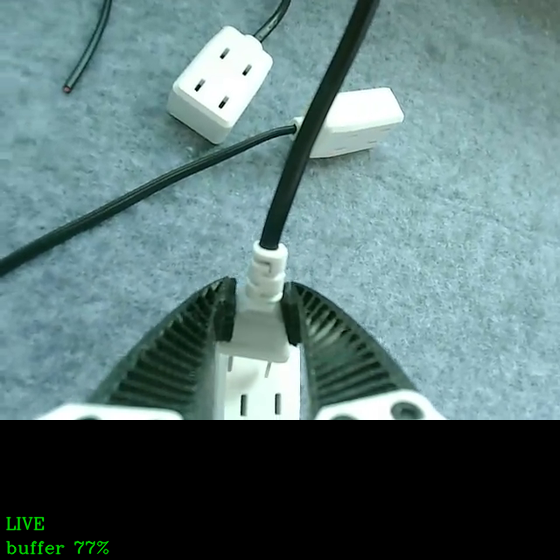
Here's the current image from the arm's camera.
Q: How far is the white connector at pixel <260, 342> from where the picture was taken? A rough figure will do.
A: ~12 cm
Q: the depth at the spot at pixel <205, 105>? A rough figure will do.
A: ~16 cm
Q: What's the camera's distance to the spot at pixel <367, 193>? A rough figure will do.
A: ~21 cm
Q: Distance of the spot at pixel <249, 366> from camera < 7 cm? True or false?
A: false
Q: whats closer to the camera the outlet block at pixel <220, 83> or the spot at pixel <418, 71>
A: the outlet block at pixel <220, 83>
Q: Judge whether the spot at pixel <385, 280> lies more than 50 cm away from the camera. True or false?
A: false
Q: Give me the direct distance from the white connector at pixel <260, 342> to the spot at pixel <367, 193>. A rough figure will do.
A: ~11 cm
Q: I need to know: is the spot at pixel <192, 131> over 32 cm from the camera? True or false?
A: false
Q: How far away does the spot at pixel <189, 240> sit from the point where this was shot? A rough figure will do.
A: ~16 cm
